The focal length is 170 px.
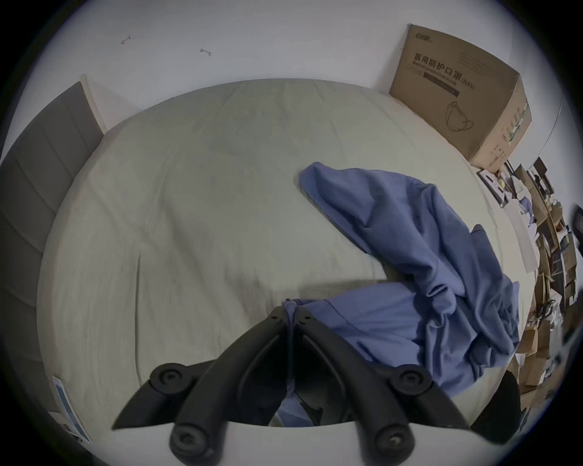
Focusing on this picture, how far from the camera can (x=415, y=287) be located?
0.480ft

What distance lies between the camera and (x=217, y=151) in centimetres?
24.2

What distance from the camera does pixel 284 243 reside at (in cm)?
17.4

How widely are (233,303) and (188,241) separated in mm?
84

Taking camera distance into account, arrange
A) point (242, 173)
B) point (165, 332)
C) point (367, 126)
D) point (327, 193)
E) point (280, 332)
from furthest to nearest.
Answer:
point (367, 126) → point (242, 173) → point (327, 193) → point (165, 332) → point (280, 332)

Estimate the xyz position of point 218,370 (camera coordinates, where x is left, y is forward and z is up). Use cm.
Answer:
(2.7, 4.6, -5.0)

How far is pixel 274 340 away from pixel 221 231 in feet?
0.44

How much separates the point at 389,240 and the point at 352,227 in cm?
4.4

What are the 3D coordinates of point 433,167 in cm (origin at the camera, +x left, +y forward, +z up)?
(-32.1, 28.5, 14.9)

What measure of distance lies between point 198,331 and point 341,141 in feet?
1.13

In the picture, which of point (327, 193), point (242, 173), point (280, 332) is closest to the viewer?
point (280, 332)

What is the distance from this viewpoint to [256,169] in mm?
223

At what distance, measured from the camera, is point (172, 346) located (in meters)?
0.12

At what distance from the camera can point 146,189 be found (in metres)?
0.20

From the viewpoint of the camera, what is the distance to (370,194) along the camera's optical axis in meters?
0.18

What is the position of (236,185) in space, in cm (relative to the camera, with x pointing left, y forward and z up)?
(7.0, 20.8, 6.2)

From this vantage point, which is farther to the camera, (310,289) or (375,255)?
(375,255)

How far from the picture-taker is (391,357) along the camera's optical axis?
0.11 metres

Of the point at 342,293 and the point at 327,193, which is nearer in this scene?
the point at 342,293

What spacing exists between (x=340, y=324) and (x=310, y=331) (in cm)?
6.7

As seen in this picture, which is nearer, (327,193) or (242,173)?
(327,193)

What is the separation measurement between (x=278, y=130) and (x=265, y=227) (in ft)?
0.67

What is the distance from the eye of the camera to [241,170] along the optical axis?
0.22m
